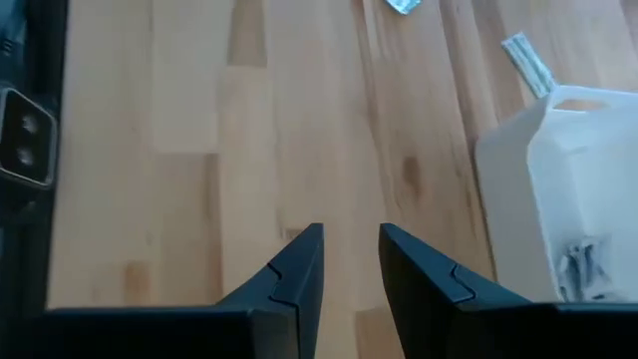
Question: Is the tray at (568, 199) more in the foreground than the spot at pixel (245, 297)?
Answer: Nope

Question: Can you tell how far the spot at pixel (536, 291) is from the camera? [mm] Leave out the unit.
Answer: 236

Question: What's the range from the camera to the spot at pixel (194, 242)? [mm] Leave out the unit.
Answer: 212

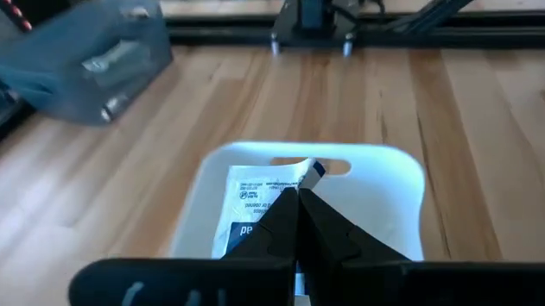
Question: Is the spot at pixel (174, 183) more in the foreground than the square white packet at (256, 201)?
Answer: Nope

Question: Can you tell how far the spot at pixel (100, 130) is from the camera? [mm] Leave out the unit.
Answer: 356

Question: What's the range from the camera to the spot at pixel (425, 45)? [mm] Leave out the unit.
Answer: 388

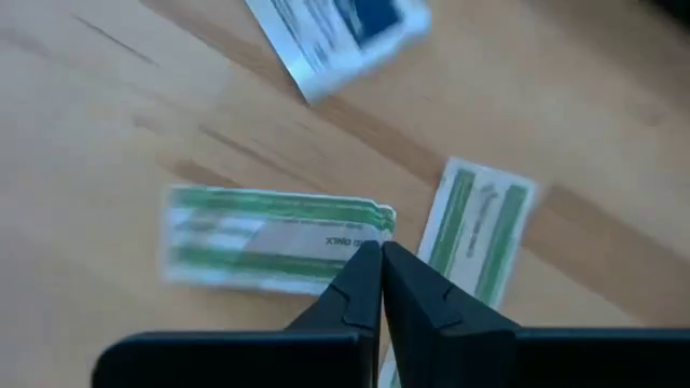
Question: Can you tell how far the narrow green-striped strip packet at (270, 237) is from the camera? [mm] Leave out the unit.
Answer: 124

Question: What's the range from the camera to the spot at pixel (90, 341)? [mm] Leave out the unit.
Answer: 124

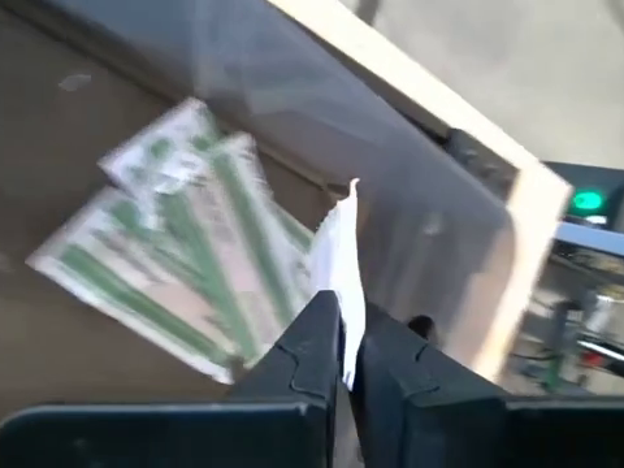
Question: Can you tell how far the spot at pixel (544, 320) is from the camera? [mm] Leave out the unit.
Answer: 1822

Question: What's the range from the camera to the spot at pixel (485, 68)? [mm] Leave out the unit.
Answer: 1346

